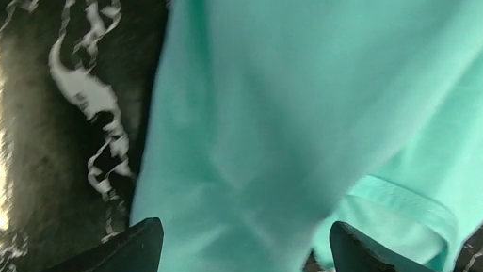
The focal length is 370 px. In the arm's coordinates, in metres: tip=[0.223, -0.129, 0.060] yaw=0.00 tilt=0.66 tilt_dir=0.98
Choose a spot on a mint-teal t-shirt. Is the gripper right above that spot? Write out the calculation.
Mint-teal t-shirt: pixel (359, 89)
Where the gripper would land: (219, 202)
Gap right in the picture ≈ 0.054 m
Gap up in the picture ≈ 0.054 m
Picture right, in the arm's axes = (cos(yaw), sin(yaw)) = (cos(0.00), sin(0.00)) = (1.000, 0.000)
Picture up, in the arm's axes = (-sin(yaw), cos(yaw)) = (0.000, 1.000)
Move = gap right * picture right + gap up * picture up = 0.054 * (1.000, 0.000) + 0.054 * (0.000, 1.000) = (0.054, 0.054) m
Target = tip + move = (0.223, -0.129) + (0.054, 0.054) = (0.277, -0.075) m
Length of the move = sqrt(0.054^2 + 0.054^2) = 0.076 m
Lined up (within 0.02 m)? 0.076 >= 0.02, so no
